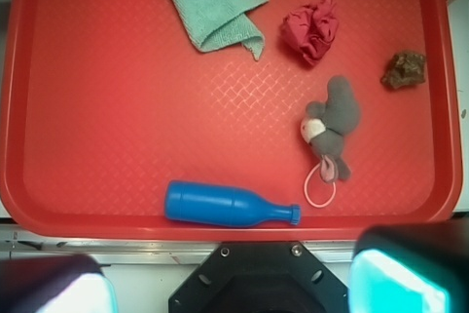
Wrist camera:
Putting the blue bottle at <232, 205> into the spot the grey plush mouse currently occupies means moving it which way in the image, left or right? Right.
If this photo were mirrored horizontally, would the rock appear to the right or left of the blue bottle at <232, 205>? Left.
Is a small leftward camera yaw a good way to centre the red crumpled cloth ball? No.
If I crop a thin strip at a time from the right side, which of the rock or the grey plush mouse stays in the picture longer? The grey plush mouse.
